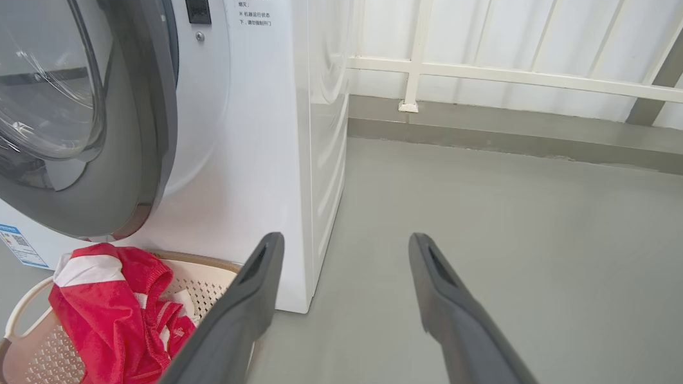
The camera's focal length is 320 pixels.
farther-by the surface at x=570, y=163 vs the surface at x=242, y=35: 84 centimeters
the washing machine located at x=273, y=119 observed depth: 35 centimeters
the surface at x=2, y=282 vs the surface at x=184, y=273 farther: the surface at x=2, y=282
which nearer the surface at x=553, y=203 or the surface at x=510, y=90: the surface at x=553, y=203
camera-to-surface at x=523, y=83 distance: 119 centimeters
